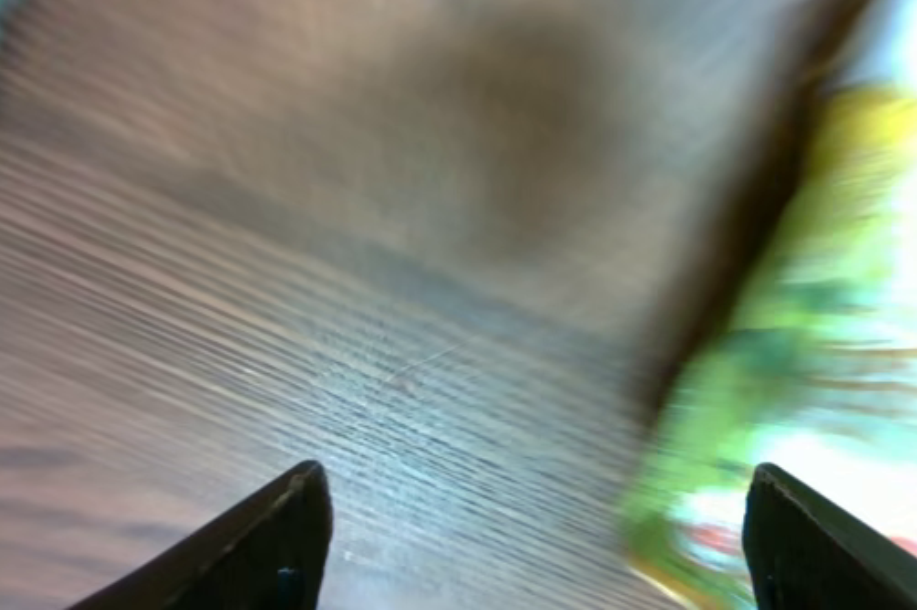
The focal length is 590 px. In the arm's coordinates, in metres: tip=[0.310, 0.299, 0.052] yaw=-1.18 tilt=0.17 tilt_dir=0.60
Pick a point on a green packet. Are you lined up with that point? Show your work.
Green packet: pixel (908, 371)
Where the gripper would land: (544, 358)
Gap right in the picture ≈ 0.088 m
Gap up in the picture ≈ -0.001 m
Picture right, in the arm's axes = (cos(yaw), sin(yaw)) = (cos(-1.18), sin(-1.18)) = (0.381, -0.925)
Picture up, in the arm's axes = (-sin(yaw), cos(yaw)) = (0.925, 0.381)
Move = gap right · picture right + gap up · picture up = 0.088 · (0.381, -0.925) + (-0.001) · (0.925, 0.381) = (0.033, -0.082) m
Target = tip + move = (0.310, 0.299) + (0.033, -0.082) = (0.343, 0.217) m
Length of the move = √(0.033² + (-0.082)²) = 0.088 m
Lined up (within 0.02 m)? 0.088 ≥ 0.02, so no
